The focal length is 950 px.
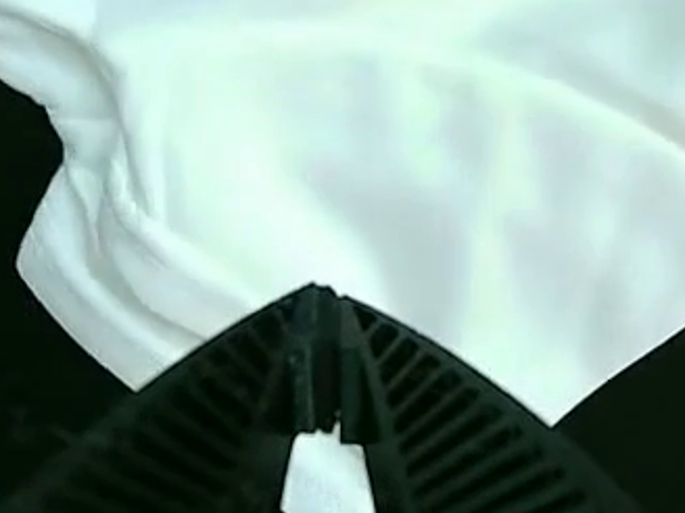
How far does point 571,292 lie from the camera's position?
0.705ft

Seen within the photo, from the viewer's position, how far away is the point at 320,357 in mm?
122

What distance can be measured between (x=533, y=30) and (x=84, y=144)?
9.9cm

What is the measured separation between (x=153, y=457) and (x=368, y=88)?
0.116m

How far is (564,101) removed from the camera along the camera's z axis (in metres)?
0.197

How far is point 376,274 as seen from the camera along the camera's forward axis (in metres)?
0.203

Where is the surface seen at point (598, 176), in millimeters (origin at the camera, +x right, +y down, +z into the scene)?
(55, -17, 203)

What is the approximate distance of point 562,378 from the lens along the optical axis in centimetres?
22.2

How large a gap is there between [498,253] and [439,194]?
1.9 cm

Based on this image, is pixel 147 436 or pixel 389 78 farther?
pixel 389 78

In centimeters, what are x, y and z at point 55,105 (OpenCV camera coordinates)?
(-6.3, -3.3, 20.6)

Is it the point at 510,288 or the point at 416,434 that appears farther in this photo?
the point at 510,288

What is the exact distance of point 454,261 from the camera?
0.205m

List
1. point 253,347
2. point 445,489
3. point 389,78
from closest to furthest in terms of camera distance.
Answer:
point 445,489 → point 253,347 → point 389,78

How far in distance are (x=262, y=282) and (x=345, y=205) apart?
2.4 centimetres

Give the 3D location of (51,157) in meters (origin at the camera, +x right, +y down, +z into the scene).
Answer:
(-0.065, -0.022, 0.213)

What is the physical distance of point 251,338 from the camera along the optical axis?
0.394ft

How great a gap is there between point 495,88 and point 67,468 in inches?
5.08

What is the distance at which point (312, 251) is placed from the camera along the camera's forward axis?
20.0 centimetres

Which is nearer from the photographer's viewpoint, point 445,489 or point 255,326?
point 445,489

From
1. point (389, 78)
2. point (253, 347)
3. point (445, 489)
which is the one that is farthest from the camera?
point (389, 78)

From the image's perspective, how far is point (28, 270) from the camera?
0.221 metres

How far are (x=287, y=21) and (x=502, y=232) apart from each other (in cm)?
6.5
